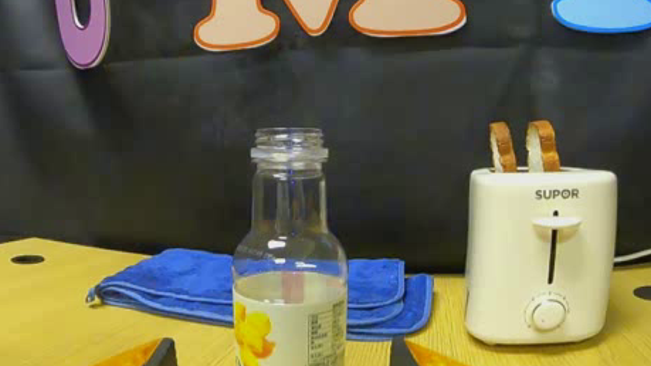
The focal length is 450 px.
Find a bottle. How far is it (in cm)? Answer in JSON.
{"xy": [288, 270], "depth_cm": 21.3}
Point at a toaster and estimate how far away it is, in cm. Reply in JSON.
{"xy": [541, 213], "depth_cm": 30.7}
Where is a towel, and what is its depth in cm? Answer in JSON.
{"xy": [175, 284], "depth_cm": 49.0}
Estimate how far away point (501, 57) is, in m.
0.514
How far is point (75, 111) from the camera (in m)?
0.721
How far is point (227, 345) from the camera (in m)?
0.375
